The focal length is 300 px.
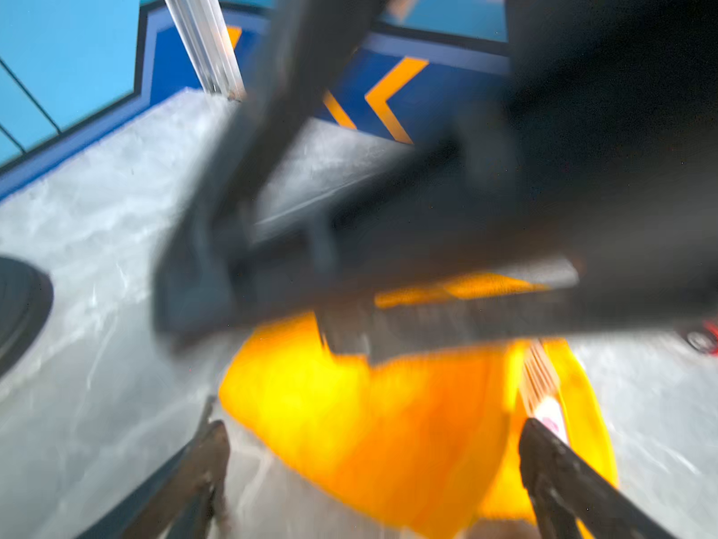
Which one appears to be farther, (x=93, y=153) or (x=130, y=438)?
(x=93, y=153)

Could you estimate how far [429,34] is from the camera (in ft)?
1.01

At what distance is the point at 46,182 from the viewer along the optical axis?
0.986ft

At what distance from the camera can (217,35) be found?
40.6 cm

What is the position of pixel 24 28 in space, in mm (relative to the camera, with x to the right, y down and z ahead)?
(-298, -203, 285)

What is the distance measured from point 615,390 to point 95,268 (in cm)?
36.2

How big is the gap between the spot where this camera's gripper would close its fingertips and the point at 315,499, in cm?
8.4

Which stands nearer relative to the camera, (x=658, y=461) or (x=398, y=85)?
(x=658, y=461)

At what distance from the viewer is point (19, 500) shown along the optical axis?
0.525 ft

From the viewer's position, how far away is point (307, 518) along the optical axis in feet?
0.48

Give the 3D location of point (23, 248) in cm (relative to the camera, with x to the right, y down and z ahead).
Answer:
(-26.4, -1.6, 25.4)

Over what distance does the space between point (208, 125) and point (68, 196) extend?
0.14m

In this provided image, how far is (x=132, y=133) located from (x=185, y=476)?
1.267 ft

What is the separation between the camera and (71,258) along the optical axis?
0.809ft

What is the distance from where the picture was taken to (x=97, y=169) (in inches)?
12.20

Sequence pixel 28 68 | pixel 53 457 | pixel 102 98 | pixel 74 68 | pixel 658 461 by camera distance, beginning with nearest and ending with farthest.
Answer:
pixel 658 461 → pixel 53 457 → pixel 28 68 → pixel 74 68 → pixel 102 98

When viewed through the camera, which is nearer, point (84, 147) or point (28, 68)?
point (28, 68)

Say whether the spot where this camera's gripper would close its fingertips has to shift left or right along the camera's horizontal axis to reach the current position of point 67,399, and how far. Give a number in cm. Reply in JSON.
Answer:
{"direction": "left", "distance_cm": 17.4}

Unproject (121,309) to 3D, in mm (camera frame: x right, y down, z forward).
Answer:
(-162, 26, 218)

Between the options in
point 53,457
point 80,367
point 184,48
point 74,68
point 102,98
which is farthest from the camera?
point 184,48

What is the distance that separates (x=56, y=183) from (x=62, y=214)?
49mm

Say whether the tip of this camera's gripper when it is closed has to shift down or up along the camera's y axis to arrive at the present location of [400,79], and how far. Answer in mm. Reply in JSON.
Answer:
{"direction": "up", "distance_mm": 262}

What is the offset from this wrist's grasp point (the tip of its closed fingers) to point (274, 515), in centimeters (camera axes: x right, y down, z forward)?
(-4.6, 6.2, 5.4)

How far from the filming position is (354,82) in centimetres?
38.4

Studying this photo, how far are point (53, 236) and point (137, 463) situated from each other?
20.2 centimetres

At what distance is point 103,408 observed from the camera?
182 mm

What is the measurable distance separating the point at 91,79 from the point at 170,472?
1.409ft
